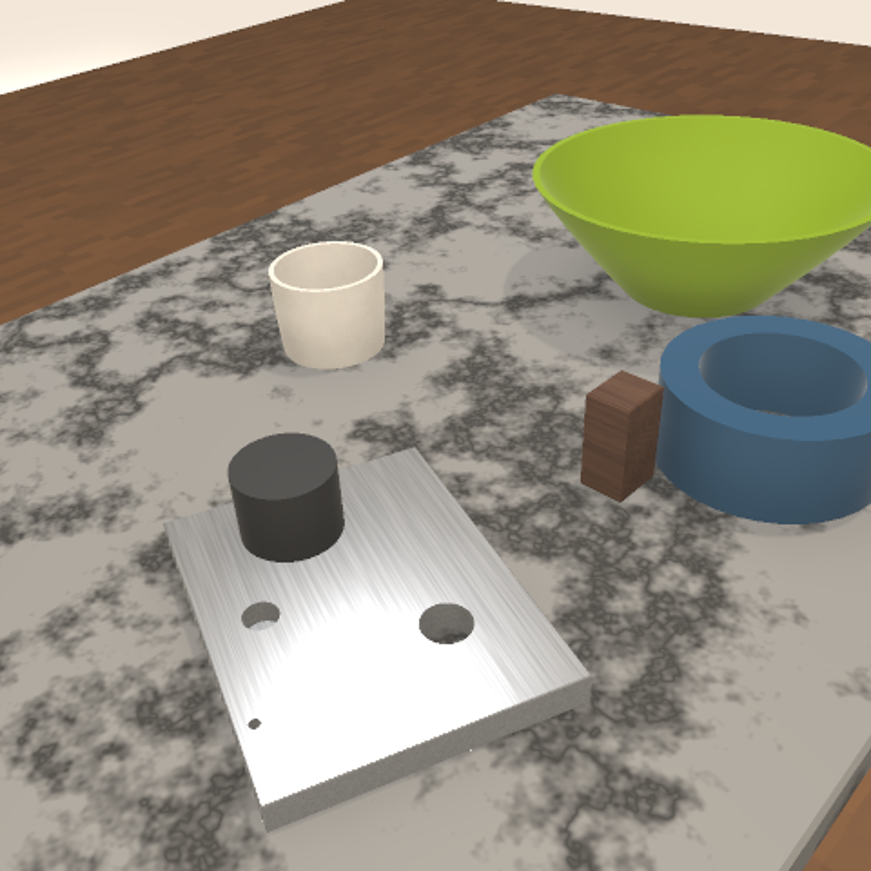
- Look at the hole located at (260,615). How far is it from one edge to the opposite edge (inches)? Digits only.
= 0.6
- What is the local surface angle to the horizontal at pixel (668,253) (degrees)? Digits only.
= 56
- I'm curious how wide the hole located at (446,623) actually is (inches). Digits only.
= 0.9
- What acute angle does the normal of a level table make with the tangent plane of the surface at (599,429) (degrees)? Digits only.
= 0
